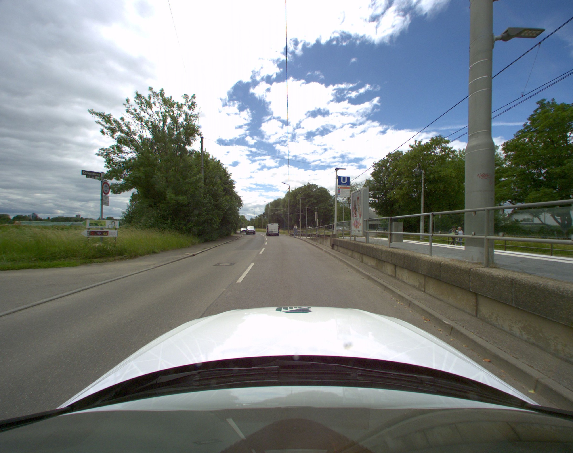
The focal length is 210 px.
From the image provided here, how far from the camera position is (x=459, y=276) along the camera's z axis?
337 cm

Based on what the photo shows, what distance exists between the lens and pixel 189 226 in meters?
17.3

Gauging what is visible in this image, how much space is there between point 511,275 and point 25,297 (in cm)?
874

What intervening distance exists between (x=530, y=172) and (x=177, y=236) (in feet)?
106

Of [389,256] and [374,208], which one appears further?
[374,208]

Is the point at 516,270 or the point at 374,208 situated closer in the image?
the point at 516,270

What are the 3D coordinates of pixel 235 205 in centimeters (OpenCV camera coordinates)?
(-683, -245, 2646)

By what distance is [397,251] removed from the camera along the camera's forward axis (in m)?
5.33

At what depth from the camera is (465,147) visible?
12.2ft

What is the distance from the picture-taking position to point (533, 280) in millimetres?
2395

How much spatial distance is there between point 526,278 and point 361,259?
557 centimetres

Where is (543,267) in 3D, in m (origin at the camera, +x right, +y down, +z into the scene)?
(3.67, 0.61, 3.11)

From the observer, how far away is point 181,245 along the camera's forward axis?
45.2 ft

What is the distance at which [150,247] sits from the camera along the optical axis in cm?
1119

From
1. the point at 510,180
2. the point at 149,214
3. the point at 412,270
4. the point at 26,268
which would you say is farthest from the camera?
the point at 510,180

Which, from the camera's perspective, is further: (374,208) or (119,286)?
(374,208)

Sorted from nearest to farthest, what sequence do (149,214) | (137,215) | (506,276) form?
(506,276)
(149,214)
(137,215)

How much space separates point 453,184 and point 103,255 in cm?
3017

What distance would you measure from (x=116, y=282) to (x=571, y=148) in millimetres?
31490

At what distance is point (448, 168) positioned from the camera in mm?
25000

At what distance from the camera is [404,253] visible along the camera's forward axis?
501cm

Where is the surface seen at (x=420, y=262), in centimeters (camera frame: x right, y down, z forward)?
(265, 76, 436)

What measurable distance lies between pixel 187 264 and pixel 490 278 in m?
9.35
